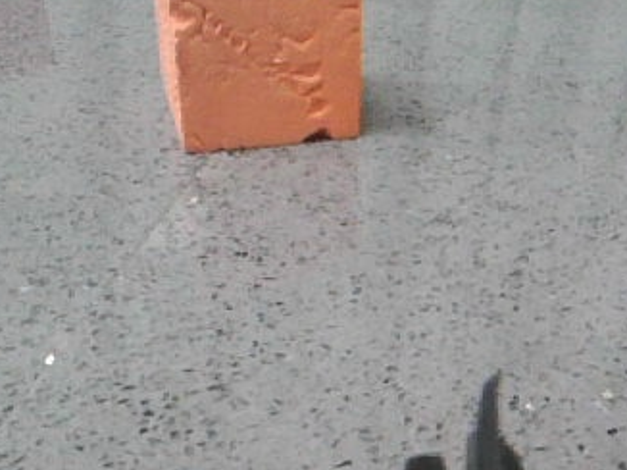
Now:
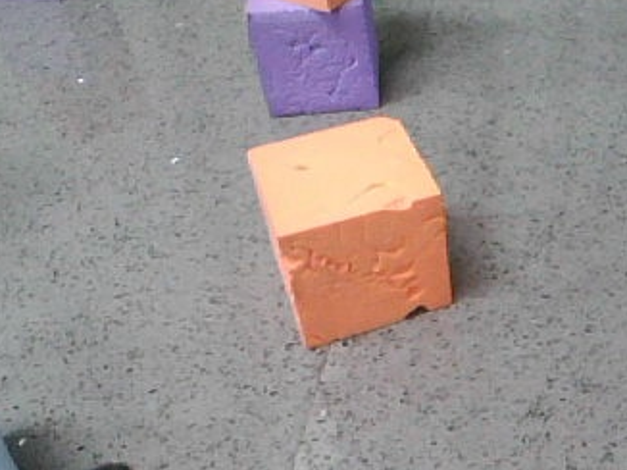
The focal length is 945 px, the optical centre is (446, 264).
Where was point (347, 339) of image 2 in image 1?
[233, 150]
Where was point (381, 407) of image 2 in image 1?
[264, 202]
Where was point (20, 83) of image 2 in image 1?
out of view
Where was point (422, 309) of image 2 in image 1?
[324, 134]
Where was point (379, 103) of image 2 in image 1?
hidden
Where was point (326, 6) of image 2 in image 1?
out of view
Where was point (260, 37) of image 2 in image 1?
out of view
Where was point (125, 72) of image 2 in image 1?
out of view
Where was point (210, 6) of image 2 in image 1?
out of view
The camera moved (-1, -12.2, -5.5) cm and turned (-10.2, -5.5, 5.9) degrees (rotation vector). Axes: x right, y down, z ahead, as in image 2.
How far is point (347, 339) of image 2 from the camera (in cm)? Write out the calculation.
Same point in image 1: (233, 150)
Lens distortion: small
Corrected for the turn = (233, 150) rotated by (10.2, 5.5, -5.9) degrees = (301, -4)
Disparity in y = -4 - 339 = -343 px
Pixels from centre = -4 - 264 = -268 px
Depth = (focal length * move down - pixels from centre * move ahead) / disparity = (945 * (-12.2) - (-268) * (-5.5)) / (-343) = (-11529 - 1474) / (-343) = -13003 / (-343) = 37.9 cm
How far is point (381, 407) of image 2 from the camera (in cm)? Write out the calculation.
Same point in image 1: (264, 202)
Lens distortion: small
Corrected for the turn = (264, 202) rotated by (10.2, 5.5, -5.9) degrees = (339, 46)
Disparity in y = 46 - 407 = -361 px
Pixels from centre = 46 - 264 = -218 px
Depth = (focal length * move down - pixels from centre * move ahead) / disparity = (945 * (-12.2) - (-218) * (-5.5)) / (-361) = (-11529 - 1199) / (-361) = -12728 / (-361) = 35.3 cm
